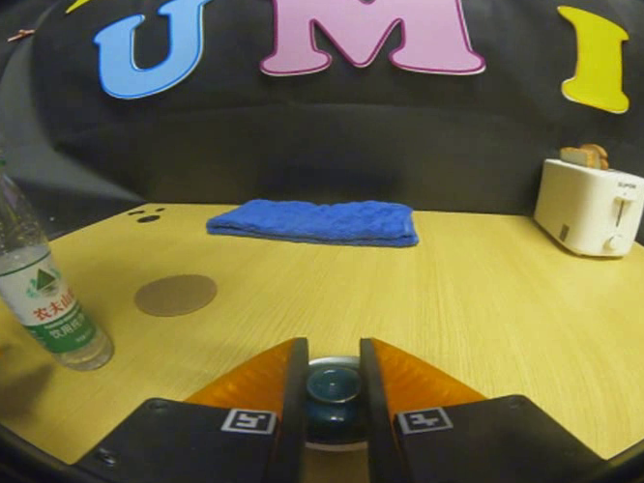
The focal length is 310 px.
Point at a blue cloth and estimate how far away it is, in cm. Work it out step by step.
Pixel: (312, 221)
Edges: (208, 222), (414, 224)
Size in the image = √((414 − 208)² + (224 − 222)²) = 206 px
Real size ≈ 37.1 cm
Depth = focal length × real size / size in the image = 310 × 37.1 / 206 = 55.8 cm
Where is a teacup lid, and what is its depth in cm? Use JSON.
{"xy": [334, 383], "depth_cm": 10.9}
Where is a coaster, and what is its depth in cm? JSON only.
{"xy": [175, 297], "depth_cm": 33.3}
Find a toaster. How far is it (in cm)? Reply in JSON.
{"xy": [589, 206], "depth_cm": 34.9}
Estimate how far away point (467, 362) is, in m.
0.219
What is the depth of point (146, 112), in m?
0.561
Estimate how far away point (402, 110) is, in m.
0.508
